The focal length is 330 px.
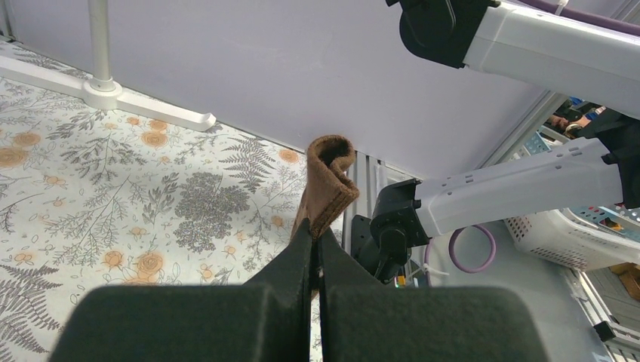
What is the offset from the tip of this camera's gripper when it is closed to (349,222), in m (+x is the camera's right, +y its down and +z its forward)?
(0.051, 0.046, 0.416)

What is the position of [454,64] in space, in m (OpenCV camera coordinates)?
(0.120, -0.109, 0.291)

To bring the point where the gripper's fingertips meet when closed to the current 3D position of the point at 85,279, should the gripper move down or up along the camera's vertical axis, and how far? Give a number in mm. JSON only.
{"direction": "down", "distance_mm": 83}

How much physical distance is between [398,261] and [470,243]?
29.5 centimetres

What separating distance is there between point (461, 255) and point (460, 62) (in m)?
0.429

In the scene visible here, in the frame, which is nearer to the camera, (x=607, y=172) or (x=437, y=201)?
(x=607, y=172)

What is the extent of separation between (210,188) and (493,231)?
23.60 inches

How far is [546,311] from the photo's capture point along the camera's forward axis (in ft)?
1.935

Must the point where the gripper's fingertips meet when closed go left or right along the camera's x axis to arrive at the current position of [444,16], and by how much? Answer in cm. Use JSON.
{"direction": "right", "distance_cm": 10.2}

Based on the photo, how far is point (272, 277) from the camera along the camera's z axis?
83 mm

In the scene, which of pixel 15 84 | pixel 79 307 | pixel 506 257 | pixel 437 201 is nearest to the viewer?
pixel 79 307

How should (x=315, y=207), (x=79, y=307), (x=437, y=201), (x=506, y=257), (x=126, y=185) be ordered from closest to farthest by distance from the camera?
(x=79, y=307)
(x=315, y=207)
(x=437, y=201)
(x=126, y=185)
(x=506, y=257)

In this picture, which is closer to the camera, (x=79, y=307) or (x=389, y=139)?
(x=79, y=307)

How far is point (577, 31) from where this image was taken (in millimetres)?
256

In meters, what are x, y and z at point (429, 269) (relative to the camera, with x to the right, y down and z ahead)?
(0.178, 0.141, 0.538)

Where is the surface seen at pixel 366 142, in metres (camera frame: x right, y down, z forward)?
(0.100, -0.096, 0.730)

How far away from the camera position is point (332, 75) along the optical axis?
2.096 ft

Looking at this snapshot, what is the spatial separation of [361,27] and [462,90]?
0.777 ft

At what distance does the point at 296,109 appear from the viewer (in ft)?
2.261

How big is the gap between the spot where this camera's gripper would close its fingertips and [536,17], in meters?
0.257

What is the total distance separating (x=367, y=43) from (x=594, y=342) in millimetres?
680

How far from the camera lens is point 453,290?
0.033 metres

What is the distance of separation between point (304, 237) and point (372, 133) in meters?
0.623

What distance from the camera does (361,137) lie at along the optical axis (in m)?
0.723

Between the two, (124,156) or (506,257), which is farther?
(506,257)

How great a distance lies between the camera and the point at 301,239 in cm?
11.6

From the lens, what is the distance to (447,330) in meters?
0.031
